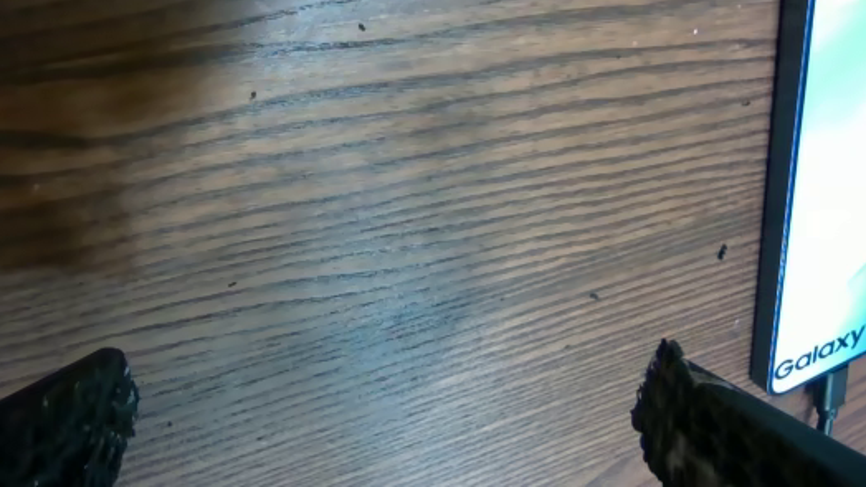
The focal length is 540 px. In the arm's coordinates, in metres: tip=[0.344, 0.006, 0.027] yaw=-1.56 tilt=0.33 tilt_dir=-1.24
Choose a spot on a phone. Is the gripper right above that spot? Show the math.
Phone: at (843, 245)
Spot straight below the gripper: (345, 279)
Offset right in the picture: about 0.167 m
Offset up in the picture: about -0.012 m (measured in the arm's xy plane; from this camera angle, the point appears above the landing spot)
Picture right, in the arm's axes = (cos(yaw), sin(yaw)) = (cos(-1.56), sin(-1.56)) = (0.011, -1.000)
Picture up, in the arm's axes = (-sin(yaw), cos(yaw)) = (1.000, 0.011)
Move = offset right * picture right + offset up * picture up = 0.167 * (0.011, -1.000) + (-0.012) * (1.000, 0.011) = (-0.010, -0.167) m
Target = tip + move = (0.344, 0.006) + (-0.010, -0.167) = (0.334, -0.161) m
Distance to move = sqrt((-0.010)^2 + (-0.167)^2) = 0.167 m
Lined up (within 0.02 m)? 0.167 >= 0.02, so no
